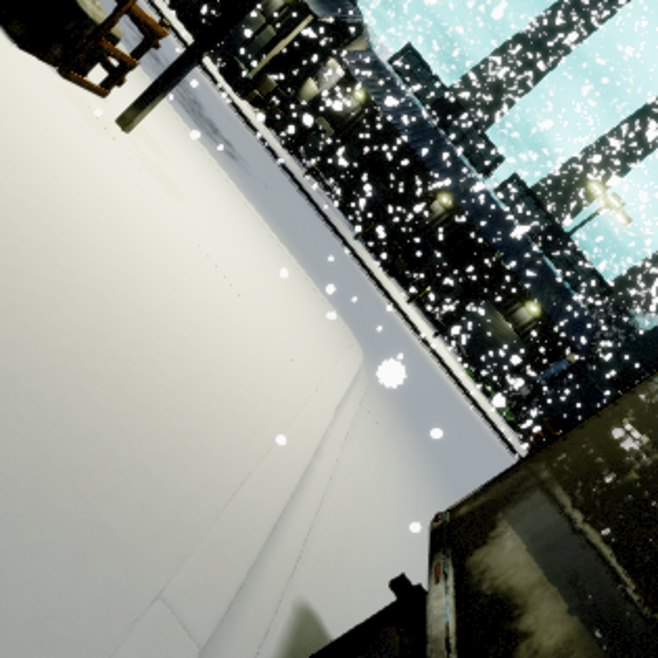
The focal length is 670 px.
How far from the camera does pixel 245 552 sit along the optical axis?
392cm

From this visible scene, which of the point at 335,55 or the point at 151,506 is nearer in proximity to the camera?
the point at 151,506

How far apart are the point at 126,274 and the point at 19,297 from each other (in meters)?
1.65

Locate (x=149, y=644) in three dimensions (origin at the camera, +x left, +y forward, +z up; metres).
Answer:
(0.77, 2.75, -1.35)

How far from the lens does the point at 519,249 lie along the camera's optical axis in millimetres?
44208

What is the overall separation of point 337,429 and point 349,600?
3.06 metres

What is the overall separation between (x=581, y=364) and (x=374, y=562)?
39.1 m

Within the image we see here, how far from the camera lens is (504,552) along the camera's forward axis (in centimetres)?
339

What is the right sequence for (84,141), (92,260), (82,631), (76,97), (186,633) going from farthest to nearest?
(76,97), (84,141), (92,260), (186,633), (82,631)

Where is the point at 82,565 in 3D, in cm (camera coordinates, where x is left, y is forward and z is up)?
(107, 277, -102)

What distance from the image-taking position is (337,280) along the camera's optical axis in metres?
19.1

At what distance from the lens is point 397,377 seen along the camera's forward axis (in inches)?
110

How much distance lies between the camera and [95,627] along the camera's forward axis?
8.48ft

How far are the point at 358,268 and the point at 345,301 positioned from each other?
32.4 ft

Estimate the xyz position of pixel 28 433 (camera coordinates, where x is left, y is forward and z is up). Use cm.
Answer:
(144, 305, -50)

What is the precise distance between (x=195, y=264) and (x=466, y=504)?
4.16 meters

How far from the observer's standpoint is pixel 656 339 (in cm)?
3902

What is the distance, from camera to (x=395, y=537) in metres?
7.69

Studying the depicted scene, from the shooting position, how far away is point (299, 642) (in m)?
4.40

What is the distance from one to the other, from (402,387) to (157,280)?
10.5 meters

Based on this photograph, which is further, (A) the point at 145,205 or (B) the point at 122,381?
(A) the point at 145,205

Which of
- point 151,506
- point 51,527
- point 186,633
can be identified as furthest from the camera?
point 151,506

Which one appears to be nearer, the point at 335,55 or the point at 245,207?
the point at 245,207
